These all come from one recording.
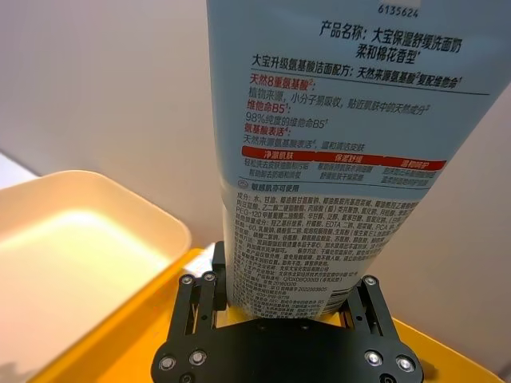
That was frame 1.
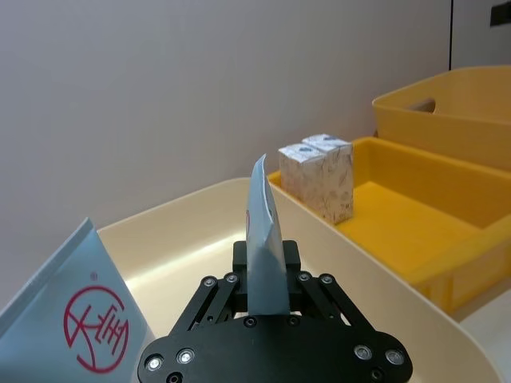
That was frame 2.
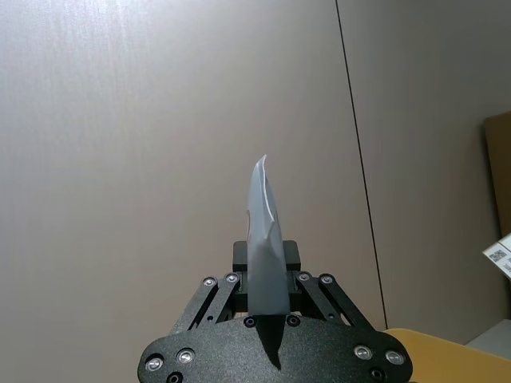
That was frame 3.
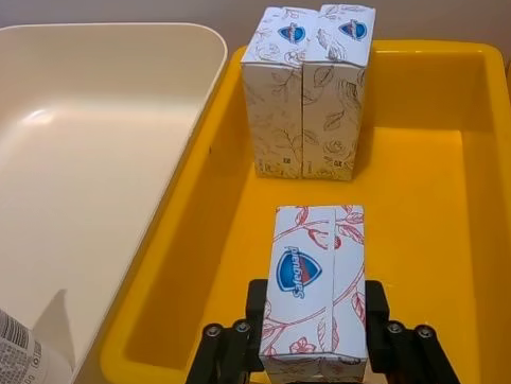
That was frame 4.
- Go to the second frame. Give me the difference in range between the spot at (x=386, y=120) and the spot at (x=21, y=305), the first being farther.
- 11.9 inches
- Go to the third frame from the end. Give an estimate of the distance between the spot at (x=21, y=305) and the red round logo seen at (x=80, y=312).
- 1.1 inches
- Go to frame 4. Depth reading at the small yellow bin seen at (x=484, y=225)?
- 8.8 inches
